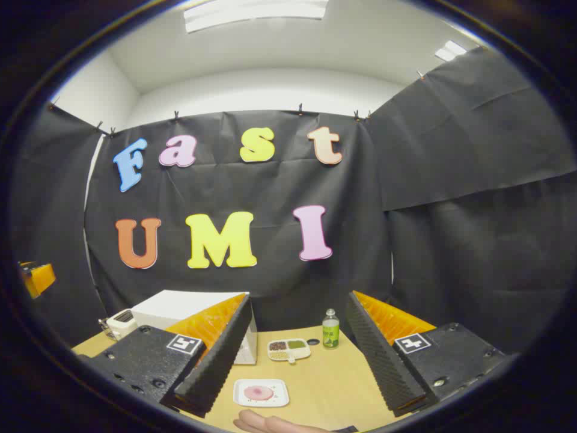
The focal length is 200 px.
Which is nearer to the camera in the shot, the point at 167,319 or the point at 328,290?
the point at 167,319

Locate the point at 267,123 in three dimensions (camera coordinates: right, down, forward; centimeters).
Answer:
(-12.9, -63.1, 103.3)

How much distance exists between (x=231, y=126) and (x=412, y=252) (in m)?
1.26

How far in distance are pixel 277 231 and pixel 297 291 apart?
0.36 metres

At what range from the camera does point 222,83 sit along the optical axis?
4.219 ft

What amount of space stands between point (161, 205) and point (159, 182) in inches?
5.85

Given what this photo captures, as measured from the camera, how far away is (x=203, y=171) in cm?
93.1

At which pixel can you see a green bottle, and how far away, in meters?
[331,331], 0.555 meters

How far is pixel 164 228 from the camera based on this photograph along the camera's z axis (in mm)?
846

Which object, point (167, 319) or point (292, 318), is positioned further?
point (292, 318)

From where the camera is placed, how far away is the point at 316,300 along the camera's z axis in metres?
0.91

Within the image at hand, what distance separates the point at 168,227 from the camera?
0.85 m

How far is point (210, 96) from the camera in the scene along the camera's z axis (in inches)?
48.24

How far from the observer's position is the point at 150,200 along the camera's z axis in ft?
2.77

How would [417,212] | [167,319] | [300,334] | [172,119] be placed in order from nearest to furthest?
[167,319], [300,334], [417,212], [172,119]

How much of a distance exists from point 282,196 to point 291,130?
0.49 metres

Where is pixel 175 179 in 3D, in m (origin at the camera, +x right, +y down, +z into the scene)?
(-0.602, -0.227, 0.892)

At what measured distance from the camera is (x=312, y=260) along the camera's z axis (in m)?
0.94
